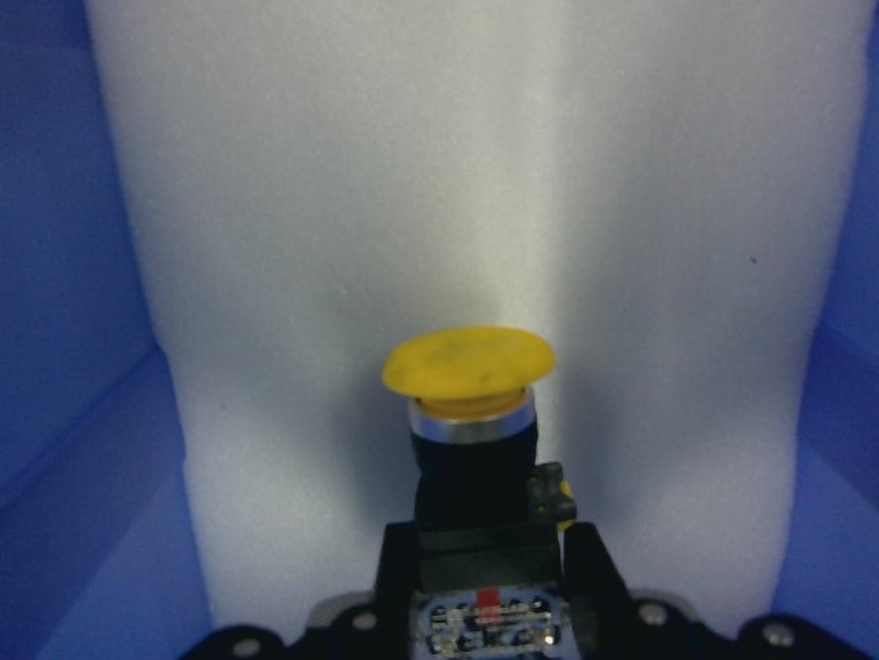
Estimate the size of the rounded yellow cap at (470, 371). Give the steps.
Real size ≈ 3.9 cm
Edges: (383, 371), (548, 371)
Size in pixels = 548 - 383 = 165 px
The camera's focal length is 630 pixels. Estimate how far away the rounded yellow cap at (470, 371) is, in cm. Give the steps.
Distance from the camera = focal length · real size / size in pixels = 630 · 3.9 / 165 = 14.9 cm
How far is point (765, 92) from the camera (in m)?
0.149
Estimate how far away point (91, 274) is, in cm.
14.4
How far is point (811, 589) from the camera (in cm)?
18.2
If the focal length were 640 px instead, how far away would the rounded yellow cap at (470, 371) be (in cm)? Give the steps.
Distance from the camera = focal length · real size / size in pixels = 640 · 3.9 / 165 = 15.1 cm
